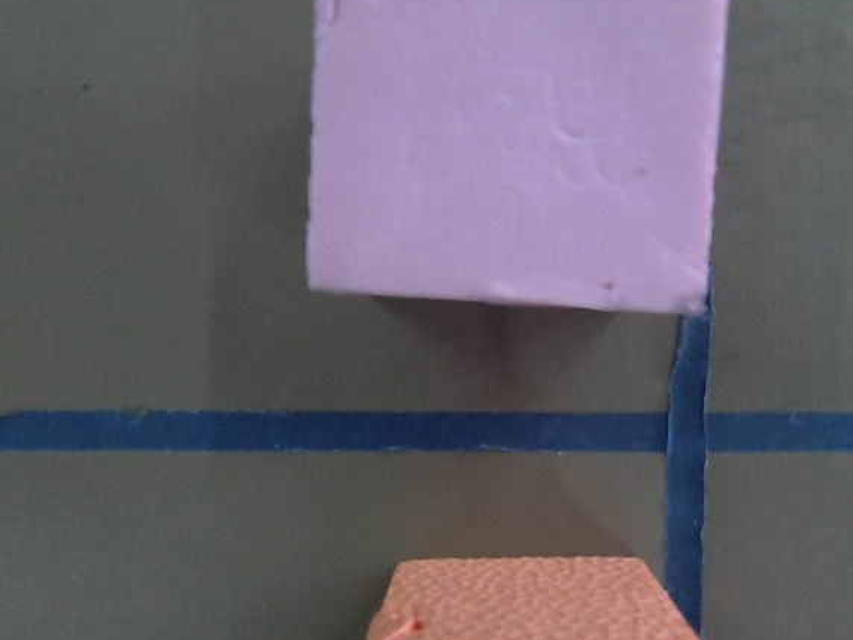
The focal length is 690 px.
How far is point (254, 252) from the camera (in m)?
0.163
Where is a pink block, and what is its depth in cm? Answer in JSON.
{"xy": [515, 143], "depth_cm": 10.6}
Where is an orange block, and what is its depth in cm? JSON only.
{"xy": [474, 631], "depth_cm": 12.6}
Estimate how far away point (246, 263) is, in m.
0.164
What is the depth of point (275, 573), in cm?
16.9
